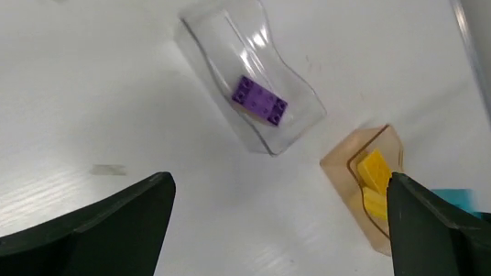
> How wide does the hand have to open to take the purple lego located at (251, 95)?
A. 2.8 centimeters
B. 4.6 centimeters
A
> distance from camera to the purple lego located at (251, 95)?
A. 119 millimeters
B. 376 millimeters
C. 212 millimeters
B
